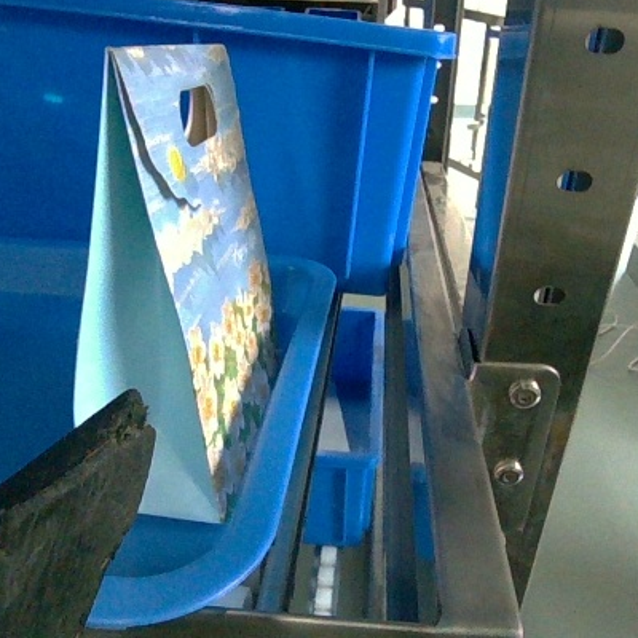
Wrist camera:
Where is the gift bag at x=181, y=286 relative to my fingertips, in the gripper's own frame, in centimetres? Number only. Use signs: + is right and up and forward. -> [-6.6, -3.4, 9.2]
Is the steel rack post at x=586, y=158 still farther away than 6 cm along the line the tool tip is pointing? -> yes
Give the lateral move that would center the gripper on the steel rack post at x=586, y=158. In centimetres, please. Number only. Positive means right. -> 7.0
